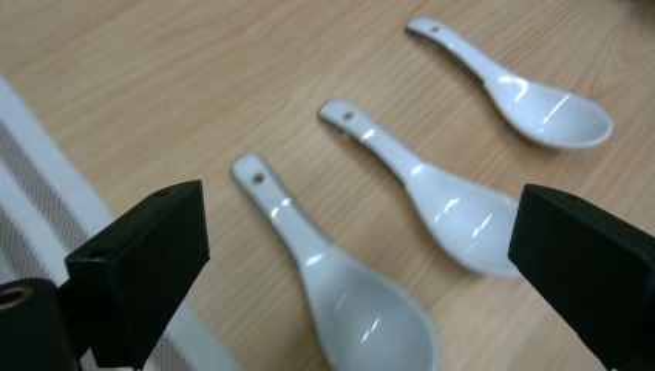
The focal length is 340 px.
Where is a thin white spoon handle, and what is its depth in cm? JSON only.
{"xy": [340, 112], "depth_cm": 19.3}
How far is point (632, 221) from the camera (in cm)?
17.8
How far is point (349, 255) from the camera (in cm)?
16.7
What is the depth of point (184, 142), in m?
0.190
